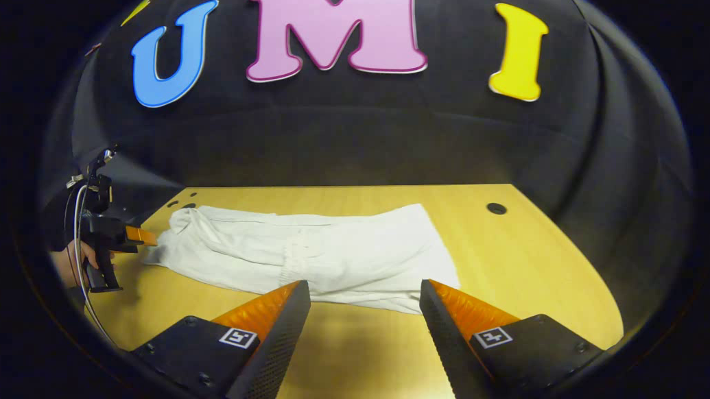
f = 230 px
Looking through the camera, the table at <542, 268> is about 28.4 cm away.
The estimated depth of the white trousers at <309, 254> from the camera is 34.2 cm.
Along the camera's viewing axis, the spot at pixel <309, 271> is 30.7 cm out.
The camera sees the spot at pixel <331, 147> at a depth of 49.2 cm.
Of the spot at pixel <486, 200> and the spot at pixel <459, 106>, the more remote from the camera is the spot at pixel <486, 200>.
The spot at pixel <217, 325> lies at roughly 7.2 cm from the camera.
